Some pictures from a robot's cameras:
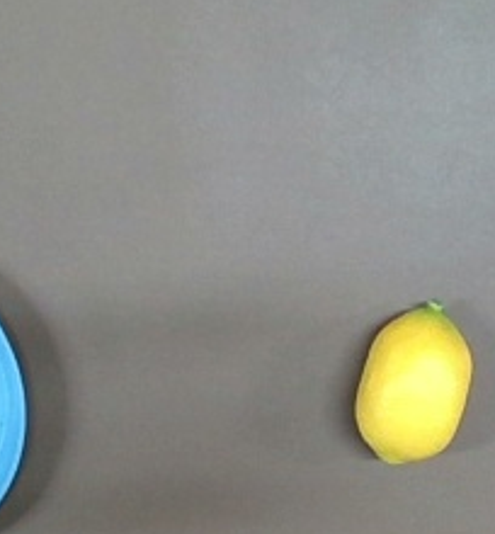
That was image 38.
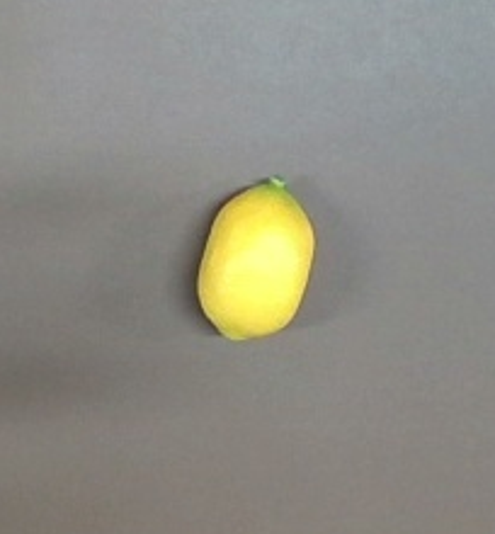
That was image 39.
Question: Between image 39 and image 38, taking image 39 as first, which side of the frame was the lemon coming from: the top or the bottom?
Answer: the top

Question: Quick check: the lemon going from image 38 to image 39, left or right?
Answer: left

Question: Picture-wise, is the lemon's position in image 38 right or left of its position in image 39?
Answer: right

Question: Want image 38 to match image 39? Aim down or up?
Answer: down

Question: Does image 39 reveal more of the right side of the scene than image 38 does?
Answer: yes

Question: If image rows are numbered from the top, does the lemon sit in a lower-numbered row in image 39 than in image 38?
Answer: yes

